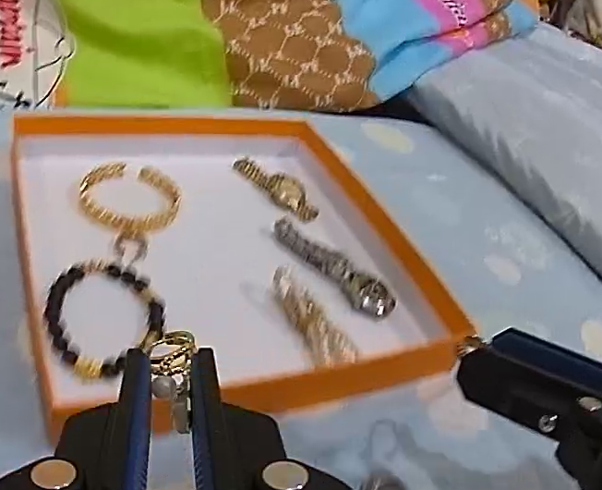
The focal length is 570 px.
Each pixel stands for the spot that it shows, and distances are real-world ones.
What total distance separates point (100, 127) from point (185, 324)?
14.8 centimetres

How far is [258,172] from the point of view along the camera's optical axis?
378 mm

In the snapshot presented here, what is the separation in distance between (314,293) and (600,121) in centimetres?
52.1

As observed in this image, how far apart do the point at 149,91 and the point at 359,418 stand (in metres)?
0.330

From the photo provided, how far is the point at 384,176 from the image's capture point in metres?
0.439

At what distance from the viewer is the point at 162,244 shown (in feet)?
0.992

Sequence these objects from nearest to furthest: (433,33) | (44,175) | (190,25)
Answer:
(44,175), (190,25), (433,33)

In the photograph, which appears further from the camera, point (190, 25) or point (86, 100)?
point (190, 25)

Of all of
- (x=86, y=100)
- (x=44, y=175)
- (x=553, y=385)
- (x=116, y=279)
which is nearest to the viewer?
(x=553, y=385)

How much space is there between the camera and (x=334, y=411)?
0.251 metres

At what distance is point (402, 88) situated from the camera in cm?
54.5

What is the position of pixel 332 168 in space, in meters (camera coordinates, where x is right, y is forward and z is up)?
(0.022, 0.382, 0.051)

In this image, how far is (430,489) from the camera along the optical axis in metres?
0.237

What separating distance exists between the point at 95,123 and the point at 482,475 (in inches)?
11.72

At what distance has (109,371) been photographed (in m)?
0.227

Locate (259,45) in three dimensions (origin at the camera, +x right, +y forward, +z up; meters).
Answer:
(-0.033, 0.496, 0.181)

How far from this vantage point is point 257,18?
508 millimetres

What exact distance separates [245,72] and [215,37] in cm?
4.0

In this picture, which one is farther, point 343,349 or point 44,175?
point 44,175

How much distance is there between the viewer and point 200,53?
18.43 inches

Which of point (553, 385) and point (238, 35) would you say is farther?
point (238, 35)

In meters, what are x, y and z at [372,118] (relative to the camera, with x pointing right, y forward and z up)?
(0.072, 0.540, 0.120)

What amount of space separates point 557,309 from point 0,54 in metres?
0.457
